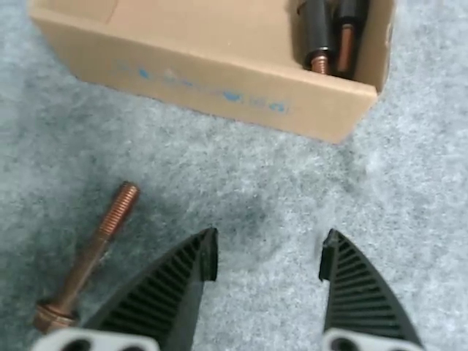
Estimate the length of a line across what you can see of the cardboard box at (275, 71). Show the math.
Physical size ≈ 15.8 cm
Endpoints: (72, 71), (388, 71)
Size in pixels = 388 − 72 = 316 px
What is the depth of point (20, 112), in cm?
18.1
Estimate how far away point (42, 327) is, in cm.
14.1
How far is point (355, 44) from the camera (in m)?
0.19
